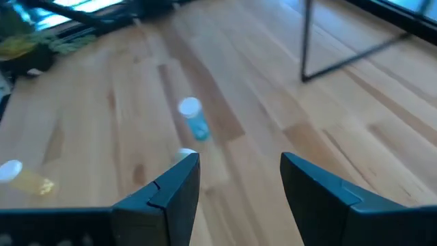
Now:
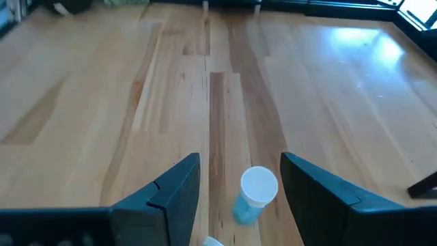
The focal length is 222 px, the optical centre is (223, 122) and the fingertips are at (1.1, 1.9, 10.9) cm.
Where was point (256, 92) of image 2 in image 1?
[191, 65]
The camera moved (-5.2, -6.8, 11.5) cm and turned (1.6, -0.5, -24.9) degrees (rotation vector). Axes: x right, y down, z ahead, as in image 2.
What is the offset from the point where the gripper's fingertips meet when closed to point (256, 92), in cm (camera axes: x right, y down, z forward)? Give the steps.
In image 1: (191, 65)
Lens distortion: small
Without the rotation = (191, 65) rotated by (-1.6, 0.5, 24.9) degrees = (219, 64)
Parallax in x = 219 − 256 = -37 px
Pixels from centre = 219 − 223 = -4 px
Depth = (focal length × move right − pixels from centre × move ahead) / parallax = (222 × (-5.2) − (-4) × 11.5) / (-37) = (-1154.4 − (-46)) / (-37) = -1108.4 / (-37) = 30.0 cm
Right of the camera = (x − centre x) × depth / focal length = (256 − 223) × 30.0 / 222 = 4.5 cm
Down from the camera = (y − centre y) × depth / focal length = (92 − 122) × 30.0 / 222 = -4.1 cm
From the fingertips = (right, down, depth) − fingertips = (4.5, -4.1, 30.0) − (1.1, 1.9, 10.9) = (3.4, -6.0, 19.1) cm
Between the fingers? no
